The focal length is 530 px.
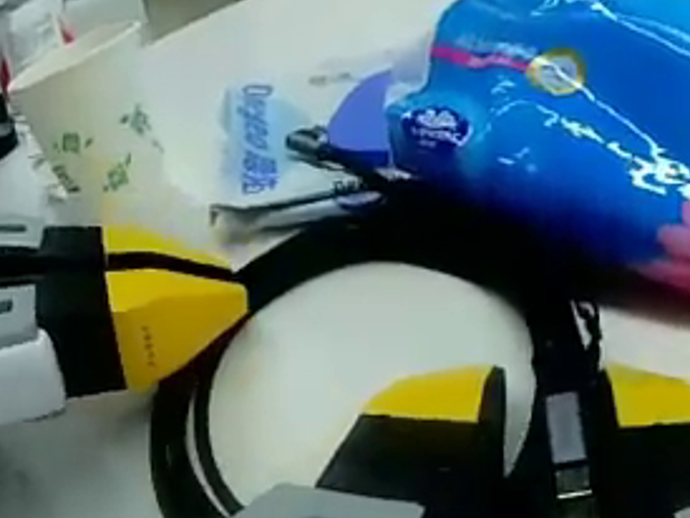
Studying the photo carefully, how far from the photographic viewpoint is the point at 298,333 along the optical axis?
0.170m

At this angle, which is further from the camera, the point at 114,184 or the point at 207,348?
the point at 114,184

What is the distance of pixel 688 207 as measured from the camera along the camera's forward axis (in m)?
0.111

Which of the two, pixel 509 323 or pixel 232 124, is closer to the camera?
pixel 509 323

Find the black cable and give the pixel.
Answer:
[227, 363]

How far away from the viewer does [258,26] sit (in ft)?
1.687

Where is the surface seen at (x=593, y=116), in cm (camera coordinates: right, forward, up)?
(6.8, 13.2, 3.9)

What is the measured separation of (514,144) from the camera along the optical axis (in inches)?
5.57

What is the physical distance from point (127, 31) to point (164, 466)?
0.575 ft

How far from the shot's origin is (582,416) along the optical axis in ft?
0.328

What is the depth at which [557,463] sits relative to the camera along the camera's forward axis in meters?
0.097

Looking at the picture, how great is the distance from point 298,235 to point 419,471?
4.98 inches

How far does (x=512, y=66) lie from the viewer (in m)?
0.151

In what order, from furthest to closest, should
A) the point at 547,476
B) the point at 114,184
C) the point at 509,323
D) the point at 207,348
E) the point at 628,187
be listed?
1. the point at 114,184
2. the point at 207,348
3. the point at 509,323
4. the point at 628,187
5. the point at 547,476

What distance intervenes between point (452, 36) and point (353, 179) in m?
0.069

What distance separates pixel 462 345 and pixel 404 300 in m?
0.027

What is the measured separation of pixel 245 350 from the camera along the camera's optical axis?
0.170m

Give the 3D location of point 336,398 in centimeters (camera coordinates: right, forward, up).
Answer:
(-0.4, 14.6, -3.9)
